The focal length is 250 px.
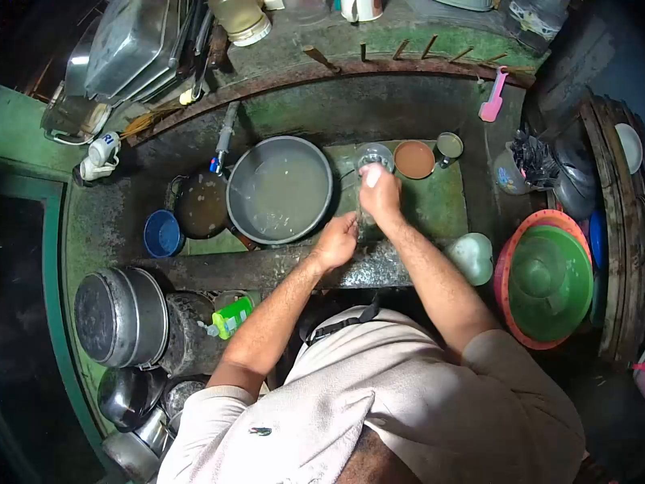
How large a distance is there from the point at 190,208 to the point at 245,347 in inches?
35.17

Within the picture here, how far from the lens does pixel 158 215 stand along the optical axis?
1.064 metres

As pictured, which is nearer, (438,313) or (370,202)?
(438,313)

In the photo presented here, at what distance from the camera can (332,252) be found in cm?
42.1

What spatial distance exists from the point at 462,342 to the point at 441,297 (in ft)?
0.263

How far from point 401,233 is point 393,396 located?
0.928 feet

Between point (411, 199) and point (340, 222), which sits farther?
point (411, 199)

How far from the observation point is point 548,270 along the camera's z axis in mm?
468

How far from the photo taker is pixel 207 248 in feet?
3.490

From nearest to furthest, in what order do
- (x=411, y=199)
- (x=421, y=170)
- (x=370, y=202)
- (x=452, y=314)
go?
(x=452, y=314) → (x=370, y=202) → (x=421, y=170) → (x=411, y=199)

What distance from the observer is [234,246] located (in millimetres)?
1028

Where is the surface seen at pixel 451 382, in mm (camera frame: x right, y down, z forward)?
(127, 137, 192)

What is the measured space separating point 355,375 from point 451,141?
0.850 meters

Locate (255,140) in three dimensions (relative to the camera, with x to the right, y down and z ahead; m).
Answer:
(-0.248, -0.376, 0.838)

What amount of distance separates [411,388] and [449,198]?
2.735 feet

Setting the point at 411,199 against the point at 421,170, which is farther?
the point at 411,199

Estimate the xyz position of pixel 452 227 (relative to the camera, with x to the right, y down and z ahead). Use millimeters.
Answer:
(495, -61, 853)

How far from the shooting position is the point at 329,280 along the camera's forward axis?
2.350ft

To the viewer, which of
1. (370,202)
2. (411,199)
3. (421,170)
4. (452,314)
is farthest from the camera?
(411,199)

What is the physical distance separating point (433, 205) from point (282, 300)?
723 mm

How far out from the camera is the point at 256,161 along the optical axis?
0.925 m

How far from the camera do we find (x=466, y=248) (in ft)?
2.029

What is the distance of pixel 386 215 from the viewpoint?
0.429 m
